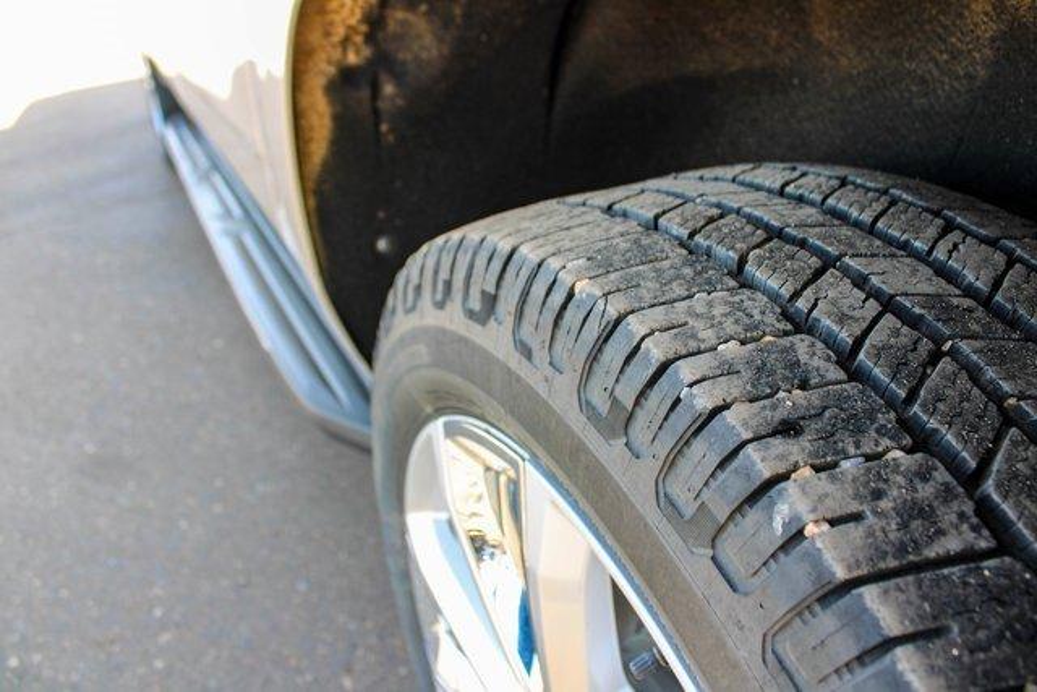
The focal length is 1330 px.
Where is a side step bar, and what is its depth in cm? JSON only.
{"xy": [269, 287], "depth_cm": 290.1}
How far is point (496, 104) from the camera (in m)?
2.106
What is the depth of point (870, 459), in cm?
139.3
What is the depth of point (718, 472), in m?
1.408
